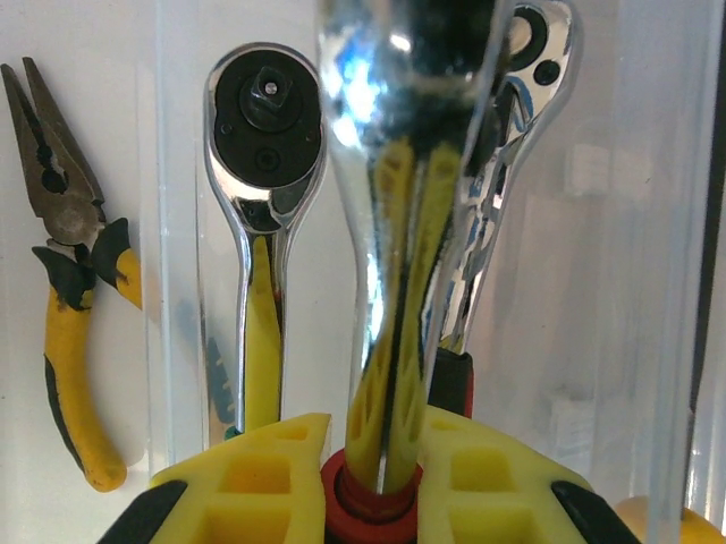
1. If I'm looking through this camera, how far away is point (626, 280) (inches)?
8.0
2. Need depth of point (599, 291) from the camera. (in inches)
7.9
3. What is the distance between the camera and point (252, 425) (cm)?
10.5
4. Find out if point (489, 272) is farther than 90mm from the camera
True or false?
True
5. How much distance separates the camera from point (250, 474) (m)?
0.071
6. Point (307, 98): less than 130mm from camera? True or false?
True
